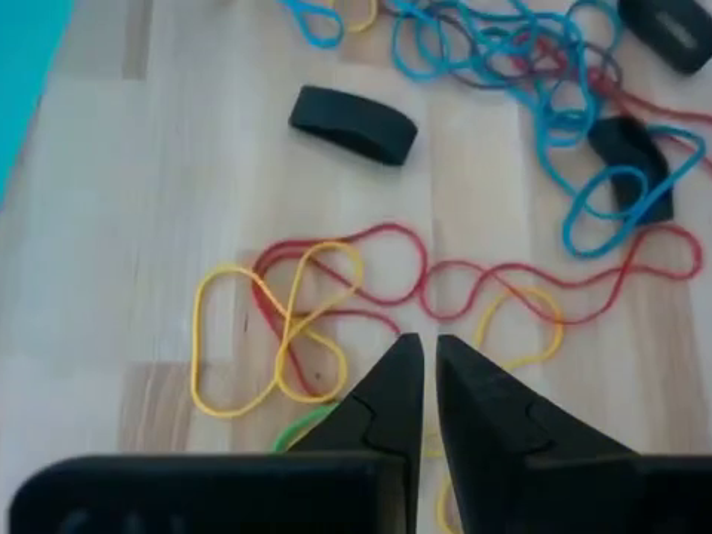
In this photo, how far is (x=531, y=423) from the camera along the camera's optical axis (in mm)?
64

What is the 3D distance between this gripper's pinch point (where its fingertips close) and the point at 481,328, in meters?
0.107

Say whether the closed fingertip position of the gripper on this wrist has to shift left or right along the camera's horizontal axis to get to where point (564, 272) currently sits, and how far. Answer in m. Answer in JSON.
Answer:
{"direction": "right", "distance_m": 0.080}

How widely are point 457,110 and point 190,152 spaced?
0.126 m

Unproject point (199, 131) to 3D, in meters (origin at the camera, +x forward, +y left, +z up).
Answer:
(0.221, 0.070, 0.061)

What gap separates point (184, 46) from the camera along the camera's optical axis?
23.0 centimetres

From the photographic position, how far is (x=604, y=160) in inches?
8.93

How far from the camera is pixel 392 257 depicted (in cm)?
21.4

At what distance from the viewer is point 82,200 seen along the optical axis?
21.2cm

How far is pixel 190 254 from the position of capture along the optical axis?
20.9cm

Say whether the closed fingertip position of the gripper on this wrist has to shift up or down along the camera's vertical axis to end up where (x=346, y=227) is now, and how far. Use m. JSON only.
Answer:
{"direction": "up", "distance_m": 0.038}

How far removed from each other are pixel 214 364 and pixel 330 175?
9.6cm

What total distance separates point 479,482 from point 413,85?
0.202 meters

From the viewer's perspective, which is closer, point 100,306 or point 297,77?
point 100,306

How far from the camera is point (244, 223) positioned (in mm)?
214

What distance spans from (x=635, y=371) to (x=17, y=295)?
0.266 m

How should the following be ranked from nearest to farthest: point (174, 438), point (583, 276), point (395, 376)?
point (395, 376), point (174, 438), point (583, 276)

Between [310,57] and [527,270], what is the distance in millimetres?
144

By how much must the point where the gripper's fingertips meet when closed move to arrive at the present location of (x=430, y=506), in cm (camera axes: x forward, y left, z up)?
(8.4, -1.3, -7.7)

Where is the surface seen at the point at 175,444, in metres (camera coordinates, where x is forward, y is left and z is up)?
(0.193, 0.071, -0.070)

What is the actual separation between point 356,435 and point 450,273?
0.159 m

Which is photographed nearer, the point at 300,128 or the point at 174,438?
the point at 174,438

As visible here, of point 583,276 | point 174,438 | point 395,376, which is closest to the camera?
point 395,376

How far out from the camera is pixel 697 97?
24.2cm

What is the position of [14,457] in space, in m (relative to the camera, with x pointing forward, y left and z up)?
(0.189, 0.130, -0.073)

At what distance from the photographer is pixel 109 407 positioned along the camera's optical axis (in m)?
0.195
